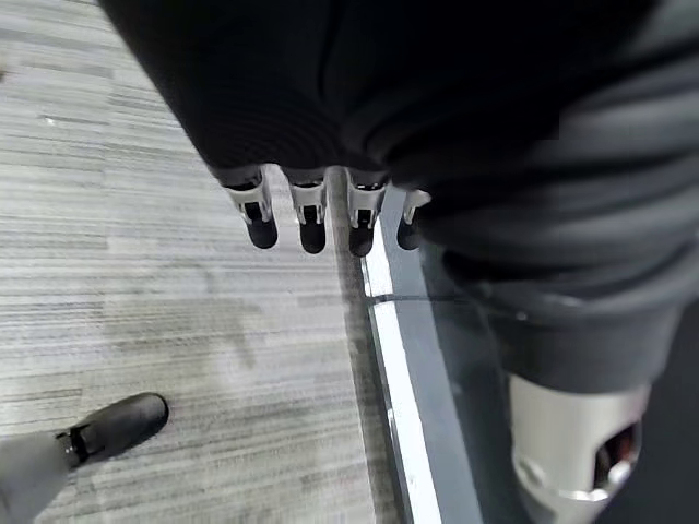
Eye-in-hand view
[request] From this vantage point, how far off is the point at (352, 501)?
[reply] roughly 559 mm
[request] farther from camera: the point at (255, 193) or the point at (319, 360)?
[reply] the point at (319, 360)
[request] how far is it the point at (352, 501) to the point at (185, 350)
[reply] roughly 365 mm
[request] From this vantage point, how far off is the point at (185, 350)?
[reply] roughly 540 mm
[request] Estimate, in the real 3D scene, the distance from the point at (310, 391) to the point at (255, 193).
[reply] roughly 502 mm
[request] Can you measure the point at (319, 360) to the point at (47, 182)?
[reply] roughly 527 mm
